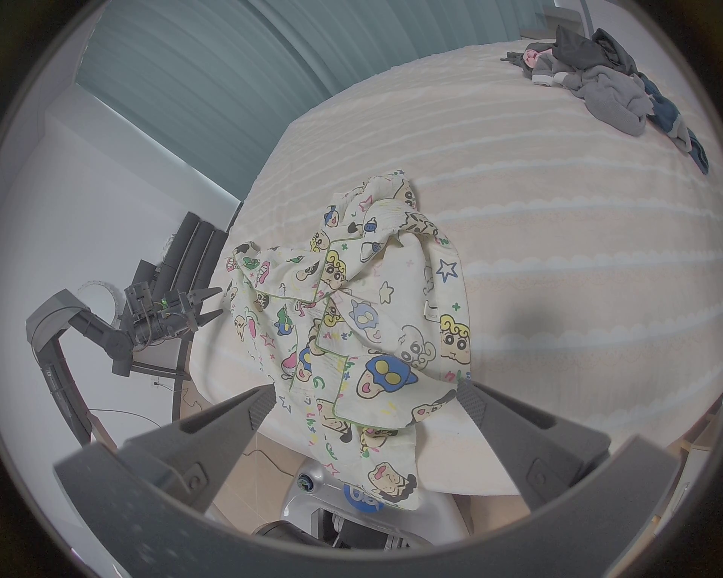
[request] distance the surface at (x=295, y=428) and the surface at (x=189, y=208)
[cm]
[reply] 236.1
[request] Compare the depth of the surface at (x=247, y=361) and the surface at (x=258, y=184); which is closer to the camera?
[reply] surface at (x=247, y=361)
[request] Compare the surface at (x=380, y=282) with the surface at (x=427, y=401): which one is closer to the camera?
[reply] surface at (x=427, y=401)
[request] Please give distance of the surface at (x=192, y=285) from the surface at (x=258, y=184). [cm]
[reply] 151.8
